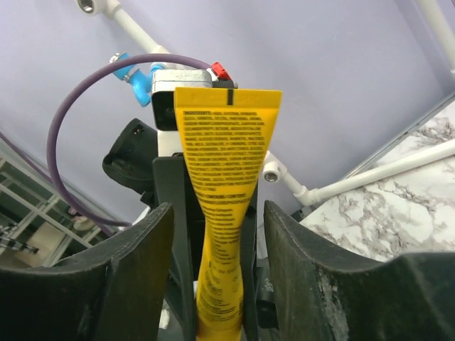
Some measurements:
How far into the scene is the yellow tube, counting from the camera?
11.2cm.

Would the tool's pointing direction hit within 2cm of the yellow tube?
No.

